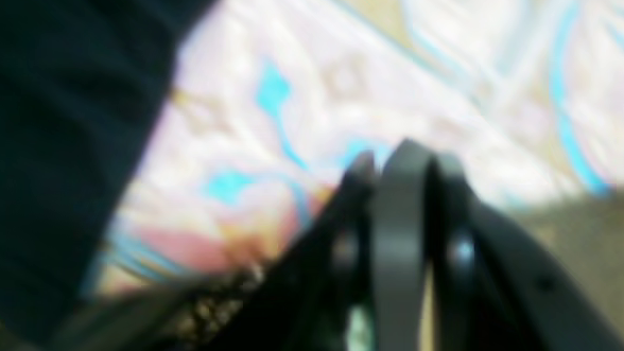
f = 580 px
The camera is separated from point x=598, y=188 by 168 mm.
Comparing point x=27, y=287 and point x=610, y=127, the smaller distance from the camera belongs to point x=610, y=127.
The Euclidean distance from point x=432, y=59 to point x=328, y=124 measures 37 mm.
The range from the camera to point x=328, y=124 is 180 mm.
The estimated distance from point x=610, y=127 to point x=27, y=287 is 186 mm.
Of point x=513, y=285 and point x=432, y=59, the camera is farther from point x=432, y=59.
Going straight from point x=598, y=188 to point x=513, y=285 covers 110 mm.
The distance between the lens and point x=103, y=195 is 190 mm.
